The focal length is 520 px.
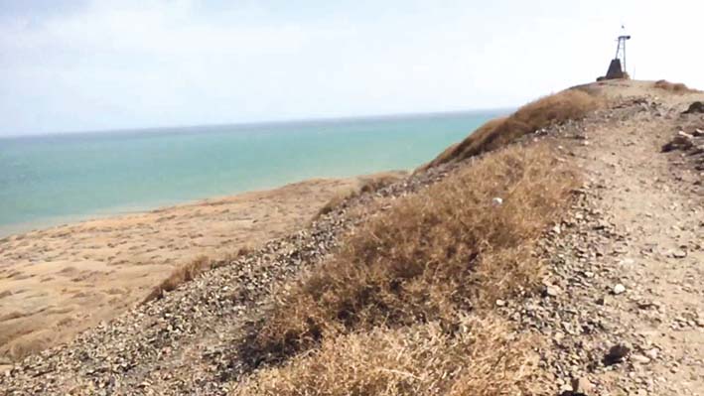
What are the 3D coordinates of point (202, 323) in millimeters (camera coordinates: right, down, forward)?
(-2052, 1712, 7078)

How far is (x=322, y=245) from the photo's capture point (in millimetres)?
8672

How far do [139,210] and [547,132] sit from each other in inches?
1132

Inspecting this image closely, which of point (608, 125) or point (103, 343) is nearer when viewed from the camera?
point (103, 343)

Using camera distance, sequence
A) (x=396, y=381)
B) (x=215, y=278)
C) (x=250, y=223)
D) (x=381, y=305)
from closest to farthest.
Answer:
(x=396, y=381) < (x=381, y=305) < (x=215, y=278) < (x=250, y=223)

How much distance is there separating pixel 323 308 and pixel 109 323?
6.29 m

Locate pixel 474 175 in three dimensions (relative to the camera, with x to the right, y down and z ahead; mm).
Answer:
(1842, -344, 7801)

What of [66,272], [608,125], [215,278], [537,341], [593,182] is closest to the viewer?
[537,341]

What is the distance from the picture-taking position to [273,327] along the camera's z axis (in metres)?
5.52

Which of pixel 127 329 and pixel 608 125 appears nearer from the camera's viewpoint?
pixel 127 329

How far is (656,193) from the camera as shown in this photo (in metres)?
7.55

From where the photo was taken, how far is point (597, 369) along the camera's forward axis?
3.84 meters

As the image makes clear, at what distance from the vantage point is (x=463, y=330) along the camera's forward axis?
4125mm

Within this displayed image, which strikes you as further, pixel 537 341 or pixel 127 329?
pixel 127 329

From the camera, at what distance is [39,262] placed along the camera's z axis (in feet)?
63.0

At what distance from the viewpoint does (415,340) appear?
3934 millimetres

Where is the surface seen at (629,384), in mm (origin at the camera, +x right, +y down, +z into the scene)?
(1922, 1295, 3588)

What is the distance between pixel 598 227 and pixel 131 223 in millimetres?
24506

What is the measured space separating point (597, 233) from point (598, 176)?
2369 millimetres

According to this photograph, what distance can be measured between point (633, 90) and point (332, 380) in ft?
57.2

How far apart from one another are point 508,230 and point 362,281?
1733 millimetres

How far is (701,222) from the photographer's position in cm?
628

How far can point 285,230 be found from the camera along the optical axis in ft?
61.1
